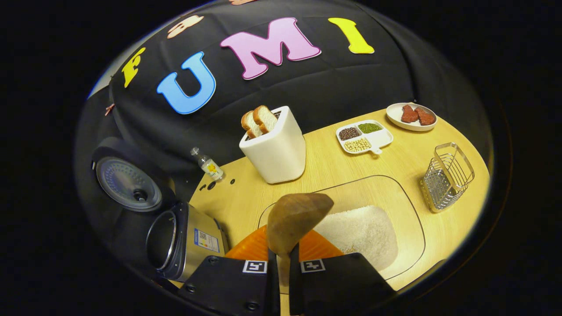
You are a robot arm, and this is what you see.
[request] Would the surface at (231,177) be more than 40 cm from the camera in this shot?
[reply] yes
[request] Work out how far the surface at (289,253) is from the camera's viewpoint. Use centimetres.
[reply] 8.1 cm
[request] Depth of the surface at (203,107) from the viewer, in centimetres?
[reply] 52.7 cm
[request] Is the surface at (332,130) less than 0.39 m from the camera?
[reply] no
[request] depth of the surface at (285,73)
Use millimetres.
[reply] 480 mm
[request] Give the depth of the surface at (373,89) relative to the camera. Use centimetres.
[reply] 51.6 cm
